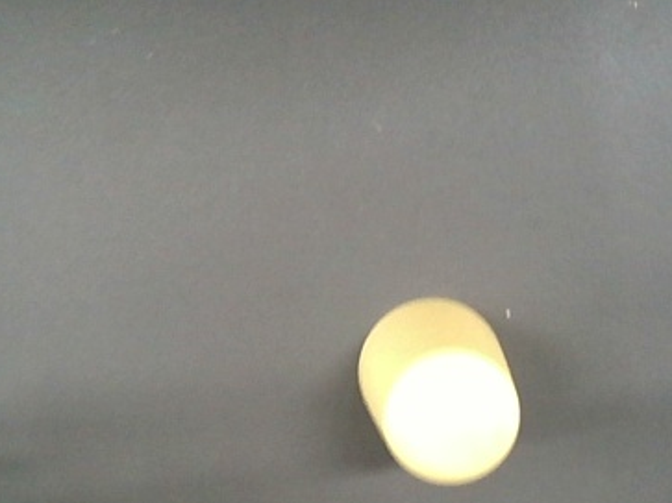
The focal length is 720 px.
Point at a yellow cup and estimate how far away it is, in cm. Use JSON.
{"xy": [437, 391], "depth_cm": 29.2}
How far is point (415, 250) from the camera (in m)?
0.367
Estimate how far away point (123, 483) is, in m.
0.389
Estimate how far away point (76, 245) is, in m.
0.365
